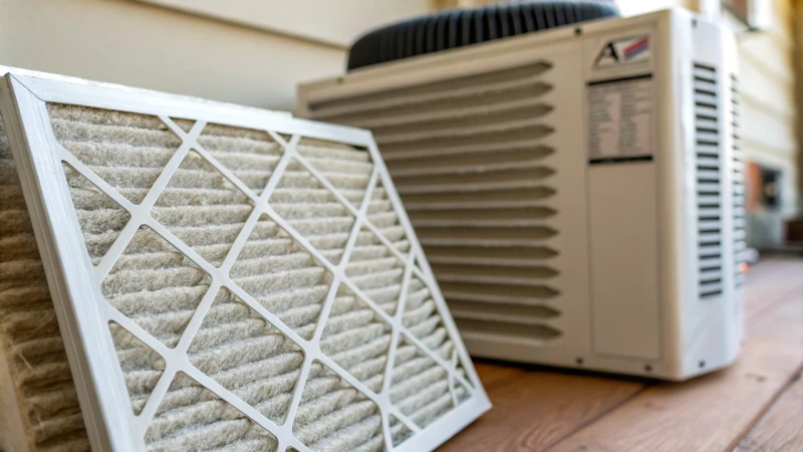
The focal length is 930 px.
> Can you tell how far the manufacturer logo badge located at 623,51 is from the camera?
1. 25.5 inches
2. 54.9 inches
2. 54.9 inches
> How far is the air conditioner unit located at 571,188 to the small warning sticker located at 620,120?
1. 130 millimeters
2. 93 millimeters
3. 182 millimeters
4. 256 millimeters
1. 130 millimeters
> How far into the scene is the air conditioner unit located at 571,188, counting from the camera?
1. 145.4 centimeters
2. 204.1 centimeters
1. 145.4 centimeters
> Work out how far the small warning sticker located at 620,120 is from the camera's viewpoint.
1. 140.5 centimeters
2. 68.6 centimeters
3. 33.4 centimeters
1. 140.5 centimeters
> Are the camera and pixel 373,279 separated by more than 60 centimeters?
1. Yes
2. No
1. Yes
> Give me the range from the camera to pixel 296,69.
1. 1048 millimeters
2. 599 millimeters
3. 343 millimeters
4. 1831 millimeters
4. 1831 millimeters
